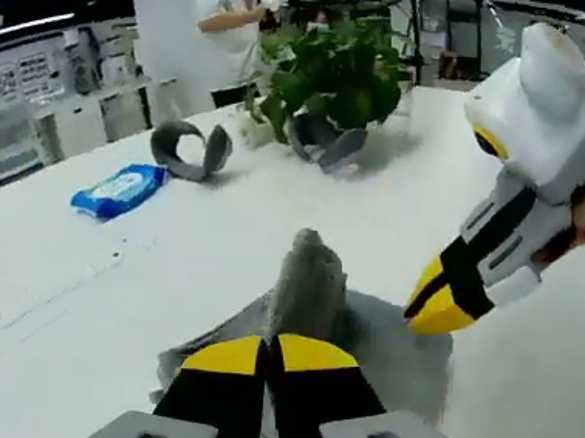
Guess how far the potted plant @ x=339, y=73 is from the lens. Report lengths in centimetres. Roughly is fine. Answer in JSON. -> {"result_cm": 59}
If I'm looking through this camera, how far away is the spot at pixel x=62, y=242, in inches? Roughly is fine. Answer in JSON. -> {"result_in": 17}
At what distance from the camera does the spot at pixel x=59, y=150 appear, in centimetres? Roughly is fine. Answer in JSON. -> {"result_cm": 206}
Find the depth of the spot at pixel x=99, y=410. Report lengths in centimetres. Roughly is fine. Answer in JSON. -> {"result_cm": 21}
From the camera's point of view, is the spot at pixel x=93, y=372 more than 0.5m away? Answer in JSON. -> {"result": false}
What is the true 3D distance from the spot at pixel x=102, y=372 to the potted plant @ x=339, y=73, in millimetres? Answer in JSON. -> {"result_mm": 613}
